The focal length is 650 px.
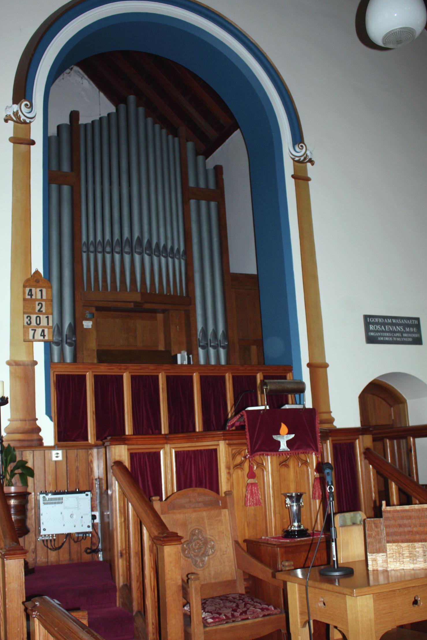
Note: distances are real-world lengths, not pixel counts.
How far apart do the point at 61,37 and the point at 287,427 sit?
177 inches

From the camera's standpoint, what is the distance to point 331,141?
7769mm

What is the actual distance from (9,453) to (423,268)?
17.5 ft

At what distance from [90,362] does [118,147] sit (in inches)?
113

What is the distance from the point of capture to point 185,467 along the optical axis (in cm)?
491

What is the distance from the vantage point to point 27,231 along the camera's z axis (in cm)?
590

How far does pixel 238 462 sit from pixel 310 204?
142 inches

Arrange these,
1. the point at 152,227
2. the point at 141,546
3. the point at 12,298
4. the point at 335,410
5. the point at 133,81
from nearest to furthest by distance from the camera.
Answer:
the point at 141,546 → the point at 12,298 → the point at 335,410 → the point at 152,227 → the point at 133,81

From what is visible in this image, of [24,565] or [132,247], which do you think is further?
[132,247]

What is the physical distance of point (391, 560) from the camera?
3200 mm

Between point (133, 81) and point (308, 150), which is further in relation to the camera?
point (133, 81)

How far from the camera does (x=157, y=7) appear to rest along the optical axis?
7.15 metres

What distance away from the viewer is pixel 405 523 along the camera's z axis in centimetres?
325

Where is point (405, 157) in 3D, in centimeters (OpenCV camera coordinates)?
(238, -202, 820)

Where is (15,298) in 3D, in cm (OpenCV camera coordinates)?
(-177, -19, 571)

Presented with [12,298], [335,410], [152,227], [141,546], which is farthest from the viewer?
[152,227]

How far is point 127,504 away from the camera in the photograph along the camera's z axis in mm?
3796

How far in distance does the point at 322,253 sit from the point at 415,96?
278 cm

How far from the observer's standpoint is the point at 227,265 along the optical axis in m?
8.66

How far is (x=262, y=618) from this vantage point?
3812 millimetres

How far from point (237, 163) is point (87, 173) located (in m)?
2.26

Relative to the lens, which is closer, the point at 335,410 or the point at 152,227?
the point at 335,410

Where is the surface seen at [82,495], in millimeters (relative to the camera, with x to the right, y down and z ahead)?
(-1082, 1455, 5257)
